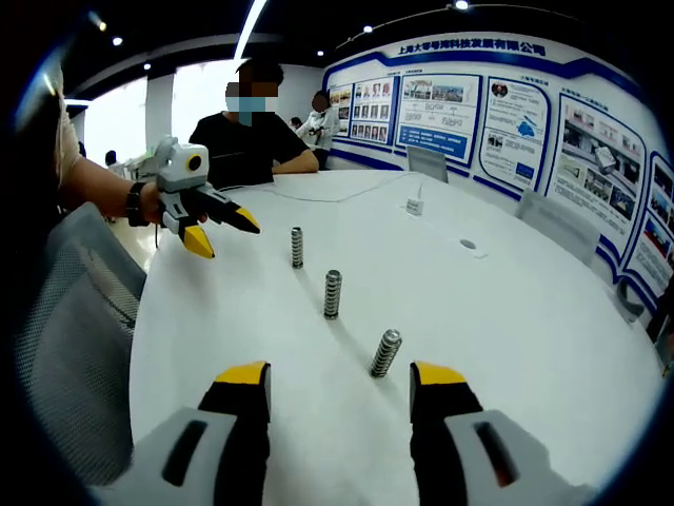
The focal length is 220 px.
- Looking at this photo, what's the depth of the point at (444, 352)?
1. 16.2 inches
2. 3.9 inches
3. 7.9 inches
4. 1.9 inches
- 3
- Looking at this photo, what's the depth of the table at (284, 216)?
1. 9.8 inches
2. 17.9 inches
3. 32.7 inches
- 2
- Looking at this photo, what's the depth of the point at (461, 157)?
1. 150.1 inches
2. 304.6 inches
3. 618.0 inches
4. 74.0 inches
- 4
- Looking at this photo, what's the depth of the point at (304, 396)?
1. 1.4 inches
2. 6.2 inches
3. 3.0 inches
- 2
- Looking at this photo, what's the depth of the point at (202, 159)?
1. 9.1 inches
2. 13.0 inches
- 1
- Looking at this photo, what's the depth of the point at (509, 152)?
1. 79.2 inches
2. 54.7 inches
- 2
